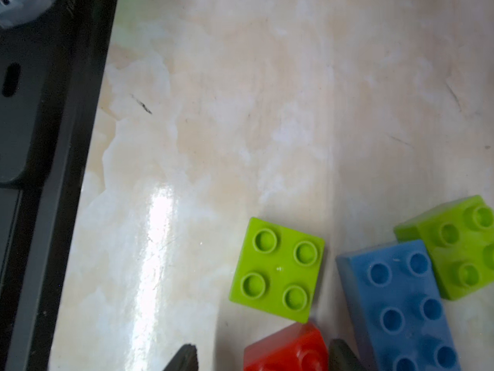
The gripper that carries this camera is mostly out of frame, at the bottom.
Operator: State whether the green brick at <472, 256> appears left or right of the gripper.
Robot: Right
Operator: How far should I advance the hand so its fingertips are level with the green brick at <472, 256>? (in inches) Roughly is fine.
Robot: 1 inch
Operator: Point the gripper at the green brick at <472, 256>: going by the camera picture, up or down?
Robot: Up
